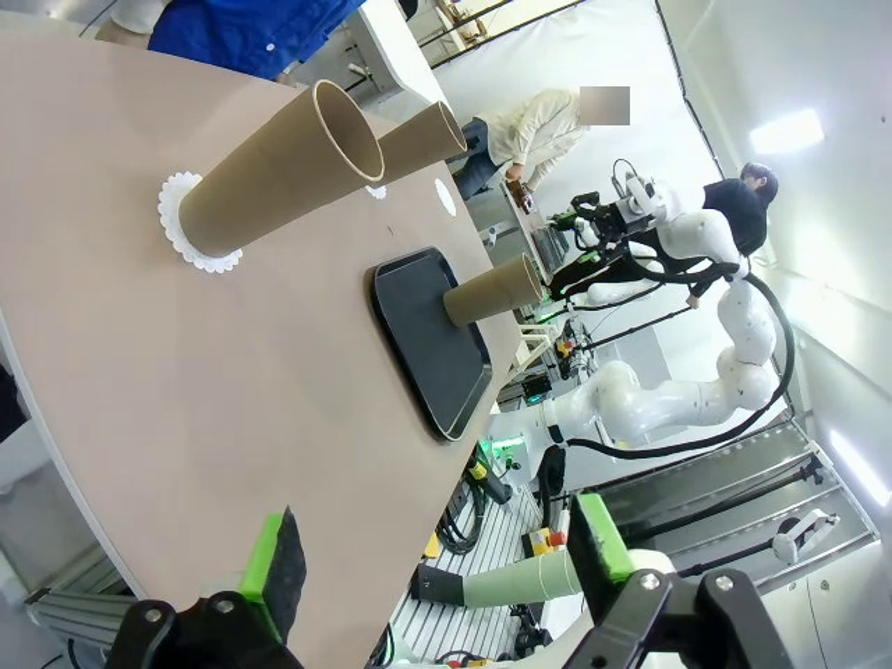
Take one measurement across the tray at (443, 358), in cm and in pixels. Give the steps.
True span ≈ 26.1 cm
Opposite edges: (399, 260), (471, 417)
Span in pixels = √((471 − 399)² + (417 − 260)²) = 173 px
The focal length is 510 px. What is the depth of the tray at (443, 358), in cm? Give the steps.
Distance from the camera = focal length × true span / span in pixels = 510 × 26.1 / 173 = 76.9 cm
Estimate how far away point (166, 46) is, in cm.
61.7
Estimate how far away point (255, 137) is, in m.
0.33
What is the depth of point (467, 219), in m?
1.25
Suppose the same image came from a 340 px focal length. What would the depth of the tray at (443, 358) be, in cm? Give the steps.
Distance from the camera = focal length × true span / span in pixels = 340 × 26.1 / 173 = 51.3 cm
